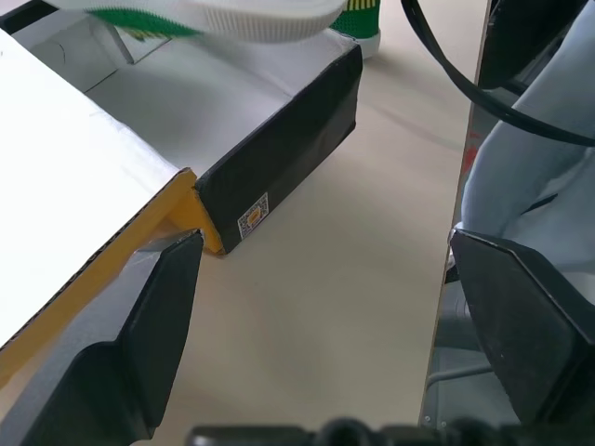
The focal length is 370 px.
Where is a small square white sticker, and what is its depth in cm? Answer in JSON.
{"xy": [253, 215], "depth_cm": 20.0}
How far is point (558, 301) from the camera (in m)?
0.065
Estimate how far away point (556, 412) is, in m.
0.065
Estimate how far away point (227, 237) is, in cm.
18.8
